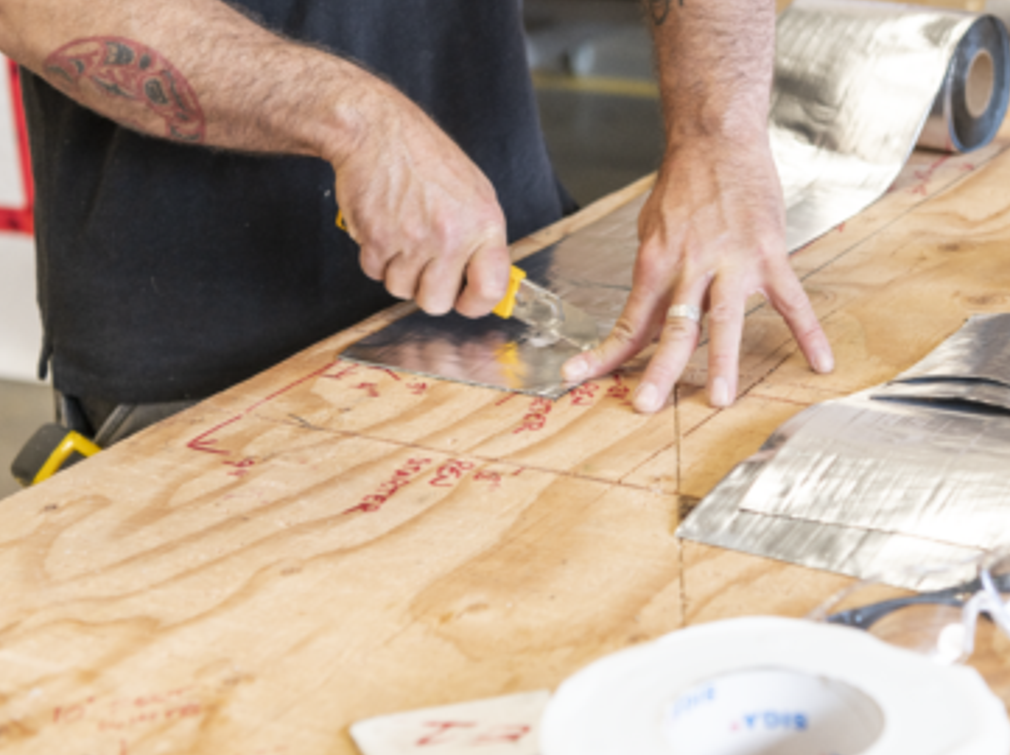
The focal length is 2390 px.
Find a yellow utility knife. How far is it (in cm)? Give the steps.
Location: (538, 308)
Edges: (339, 213), (597, 339)
Size in the image = √((597 - 339)² + (339 - 213)²) = 287 px
Physical size ≈ 18.6 cm
Depth = focal length × physical size / size in the image = 2390 × 18.6 / 287 = 154.9 cm
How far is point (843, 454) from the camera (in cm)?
131.8
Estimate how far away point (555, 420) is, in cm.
143.1
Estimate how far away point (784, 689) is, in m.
1.025
